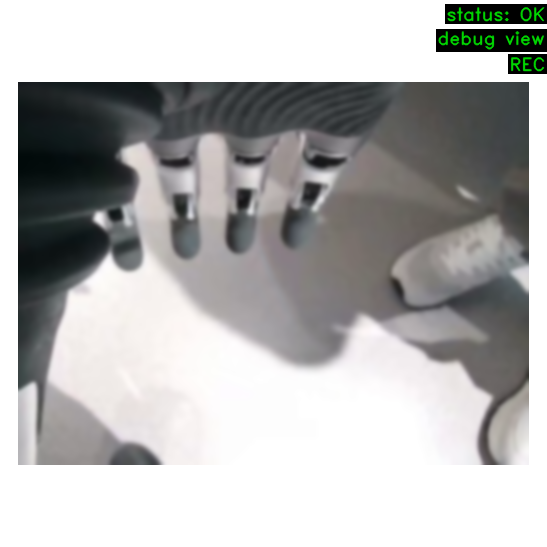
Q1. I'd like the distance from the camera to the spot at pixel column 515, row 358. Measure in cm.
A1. About 65.7 centimeters.

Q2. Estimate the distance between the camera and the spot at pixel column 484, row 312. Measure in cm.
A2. About 67.7 centimeters.

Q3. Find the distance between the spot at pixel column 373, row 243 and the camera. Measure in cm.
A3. About 68.5 centimeters.

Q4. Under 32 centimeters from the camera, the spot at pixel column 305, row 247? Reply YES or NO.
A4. NO.

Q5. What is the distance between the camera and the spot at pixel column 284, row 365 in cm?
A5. About 59.5 centimeters.

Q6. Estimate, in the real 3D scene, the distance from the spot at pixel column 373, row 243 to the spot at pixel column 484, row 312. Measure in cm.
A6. About 20.9 centimeters.

